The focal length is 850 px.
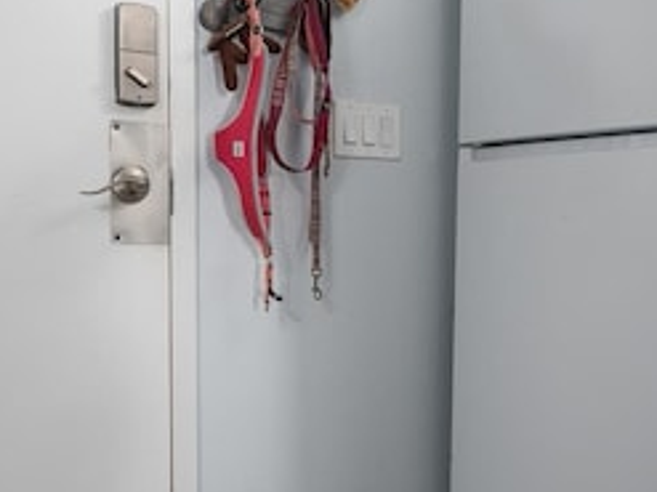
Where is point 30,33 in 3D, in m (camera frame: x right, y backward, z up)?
(-0.46, -1.50, 0.34)

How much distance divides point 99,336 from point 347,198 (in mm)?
538

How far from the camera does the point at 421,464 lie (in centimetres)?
189

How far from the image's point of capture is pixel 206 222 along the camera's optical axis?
5.40ft

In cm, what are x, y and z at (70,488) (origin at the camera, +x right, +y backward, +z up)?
(-42, -155, -41)

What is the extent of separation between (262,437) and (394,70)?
80cm

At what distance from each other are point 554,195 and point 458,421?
55cm

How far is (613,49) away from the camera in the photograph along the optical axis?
1.39 m

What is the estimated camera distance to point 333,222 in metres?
1.77

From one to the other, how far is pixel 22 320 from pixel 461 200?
835mm

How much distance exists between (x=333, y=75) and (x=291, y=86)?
10cm

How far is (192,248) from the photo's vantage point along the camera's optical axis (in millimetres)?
1631

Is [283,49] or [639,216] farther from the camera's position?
[283,49]

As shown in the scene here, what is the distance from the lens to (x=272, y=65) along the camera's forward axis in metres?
1.68

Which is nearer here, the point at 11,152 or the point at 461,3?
the point at 11,152

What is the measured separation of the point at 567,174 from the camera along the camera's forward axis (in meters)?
1.48

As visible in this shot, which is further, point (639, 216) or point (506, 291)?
point (506, 291)

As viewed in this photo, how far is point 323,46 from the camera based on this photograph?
167 cm

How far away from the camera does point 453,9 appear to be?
6.23 feet

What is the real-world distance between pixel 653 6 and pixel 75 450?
122 cm

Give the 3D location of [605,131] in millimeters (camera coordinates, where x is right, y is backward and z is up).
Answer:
(482, -1420, 200)
